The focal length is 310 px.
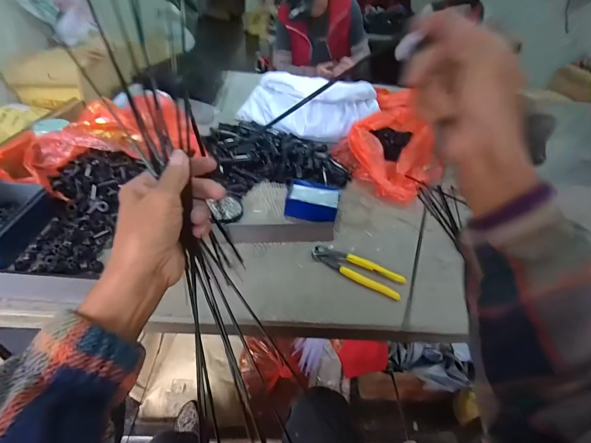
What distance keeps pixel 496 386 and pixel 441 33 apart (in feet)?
0.953

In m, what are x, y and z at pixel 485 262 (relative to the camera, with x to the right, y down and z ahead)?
(0.154, 0.033, 0.251)

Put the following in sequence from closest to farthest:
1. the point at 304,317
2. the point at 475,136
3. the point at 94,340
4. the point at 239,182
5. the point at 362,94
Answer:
the point at 94,340, the point at 475,136, the point at 304,317, the point at 239,182, the point at 362,94

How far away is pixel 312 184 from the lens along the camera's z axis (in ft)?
2.306

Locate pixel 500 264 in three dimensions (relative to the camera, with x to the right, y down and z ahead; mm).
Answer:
(158, 33, 239)

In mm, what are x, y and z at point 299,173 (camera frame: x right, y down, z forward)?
(10, -116, 750)

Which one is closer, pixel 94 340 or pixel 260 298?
pixel 94 340

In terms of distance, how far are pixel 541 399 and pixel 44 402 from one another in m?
0.335

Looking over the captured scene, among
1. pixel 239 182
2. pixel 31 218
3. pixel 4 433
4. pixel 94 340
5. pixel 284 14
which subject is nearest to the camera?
pixel 4 433

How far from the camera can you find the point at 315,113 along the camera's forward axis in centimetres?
89.0

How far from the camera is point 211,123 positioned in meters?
1.006

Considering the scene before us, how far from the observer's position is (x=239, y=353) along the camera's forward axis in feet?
3.536

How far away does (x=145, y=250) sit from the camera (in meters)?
0.217

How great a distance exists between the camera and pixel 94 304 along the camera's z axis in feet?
0.670

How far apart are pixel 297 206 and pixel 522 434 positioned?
0.488 metres

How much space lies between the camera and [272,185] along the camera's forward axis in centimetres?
74.9

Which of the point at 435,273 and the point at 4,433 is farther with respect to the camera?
the point at 435,273

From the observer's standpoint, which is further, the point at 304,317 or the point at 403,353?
the point at 403,353

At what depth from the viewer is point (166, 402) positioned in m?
0.991

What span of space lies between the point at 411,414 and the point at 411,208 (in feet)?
2.778

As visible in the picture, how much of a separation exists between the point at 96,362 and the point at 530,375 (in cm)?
31.0

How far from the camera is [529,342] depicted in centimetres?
23.8

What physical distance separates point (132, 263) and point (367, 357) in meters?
0.823
